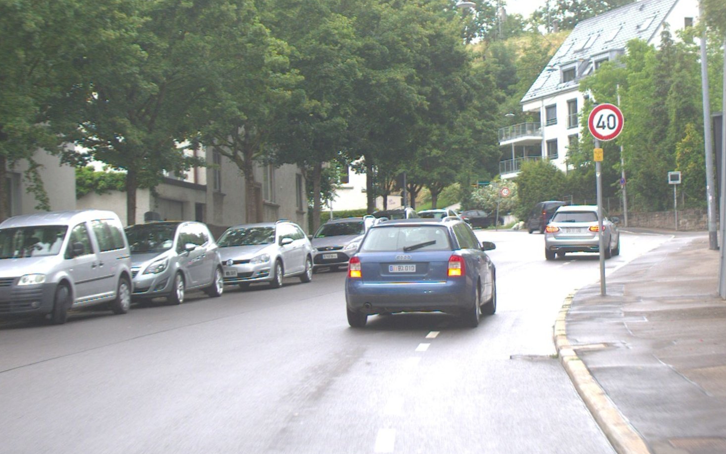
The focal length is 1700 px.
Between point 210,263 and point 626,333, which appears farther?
point 210,263

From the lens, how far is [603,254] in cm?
4538

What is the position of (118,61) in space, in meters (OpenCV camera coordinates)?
(-4.95, -3.33, 34.38)

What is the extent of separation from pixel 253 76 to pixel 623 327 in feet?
71.2

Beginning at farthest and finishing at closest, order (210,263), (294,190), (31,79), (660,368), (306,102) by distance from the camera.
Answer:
(294,190)
(306,102)
(210,263)
(31,79)
(660,368)

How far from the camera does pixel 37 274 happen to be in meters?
26.1

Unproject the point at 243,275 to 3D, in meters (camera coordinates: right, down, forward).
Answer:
(-2.59, 1.05, 36.84)

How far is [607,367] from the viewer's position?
1554 centimetres

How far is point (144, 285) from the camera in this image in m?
29.6

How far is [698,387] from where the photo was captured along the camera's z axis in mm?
13645

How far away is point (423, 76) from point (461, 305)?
120 feet

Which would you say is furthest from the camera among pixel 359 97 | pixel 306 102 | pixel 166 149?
pixel 359 97

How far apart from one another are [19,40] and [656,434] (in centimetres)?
2262

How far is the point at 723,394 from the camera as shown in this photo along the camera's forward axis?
43.2ft

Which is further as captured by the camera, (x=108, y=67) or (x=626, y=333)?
(x=108, y=67)

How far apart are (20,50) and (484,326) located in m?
11.2

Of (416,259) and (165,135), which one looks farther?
(165,135)

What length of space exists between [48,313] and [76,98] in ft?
30.0

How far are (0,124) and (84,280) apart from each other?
184 inches

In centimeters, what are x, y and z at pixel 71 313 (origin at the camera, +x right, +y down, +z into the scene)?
(-453, 134, 2639)

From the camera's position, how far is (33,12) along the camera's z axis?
2893 cm

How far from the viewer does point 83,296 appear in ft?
88.1

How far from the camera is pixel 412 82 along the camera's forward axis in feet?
180
